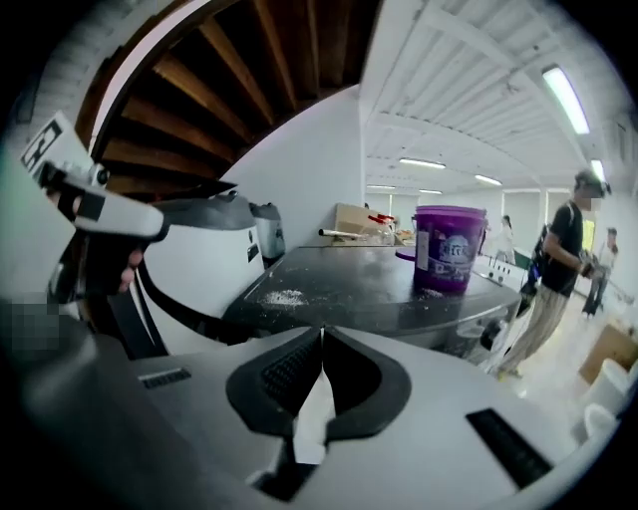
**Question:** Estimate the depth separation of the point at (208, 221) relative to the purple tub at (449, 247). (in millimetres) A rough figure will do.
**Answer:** The gap is 128 millimeters.

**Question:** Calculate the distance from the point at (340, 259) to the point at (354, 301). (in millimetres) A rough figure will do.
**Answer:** Best guess: 251 millimeters.

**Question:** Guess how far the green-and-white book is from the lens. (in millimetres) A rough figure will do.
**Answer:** I don't see a green-and-white book.

